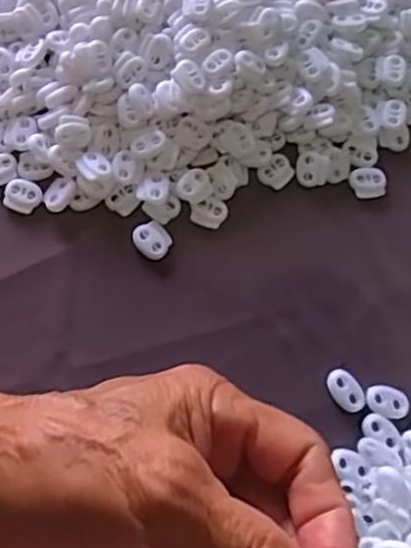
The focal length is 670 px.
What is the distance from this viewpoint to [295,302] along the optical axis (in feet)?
1.334

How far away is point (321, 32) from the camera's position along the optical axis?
0.415 m

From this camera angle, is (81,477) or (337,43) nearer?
(81,477)

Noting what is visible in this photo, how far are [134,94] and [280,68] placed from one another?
0.093 metres

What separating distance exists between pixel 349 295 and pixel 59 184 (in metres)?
0.182

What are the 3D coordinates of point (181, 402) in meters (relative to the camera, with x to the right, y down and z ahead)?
(-0.008, 0.039, 0.225)

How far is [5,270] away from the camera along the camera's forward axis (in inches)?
15.22

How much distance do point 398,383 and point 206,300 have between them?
4.46 inches

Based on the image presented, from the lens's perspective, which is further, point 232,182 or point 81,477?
point 232,182

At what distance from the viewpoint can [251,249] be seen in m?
0.409

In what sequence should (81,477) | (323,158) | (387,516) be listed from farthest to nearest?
(323,158)
(387,516)
(81,477)

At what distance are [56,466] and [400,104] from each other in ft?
1.066

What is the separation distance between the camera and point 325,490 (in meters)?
0.228

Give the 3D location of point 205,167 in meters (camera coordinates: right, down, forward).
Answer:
(0.000, -0.066, 0.411)

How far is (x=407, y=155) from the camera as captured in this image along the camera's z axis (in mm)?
433

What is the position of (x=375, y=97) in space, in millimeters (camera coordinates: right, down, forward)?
(111, -115, 436)

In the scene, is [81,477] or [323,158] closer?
[81,477]

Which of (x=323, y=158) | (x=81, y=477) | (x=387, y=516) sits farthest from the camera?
(x=323, y=158)

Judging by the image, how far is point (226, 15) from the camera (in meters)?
0.392

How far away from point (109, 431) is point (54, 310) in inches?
7.43

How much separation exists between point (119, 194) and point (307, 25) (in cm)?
16.0

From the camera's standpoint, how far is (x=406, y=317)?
16.33 inches

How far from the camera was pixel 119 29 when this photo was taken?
39.0 cm
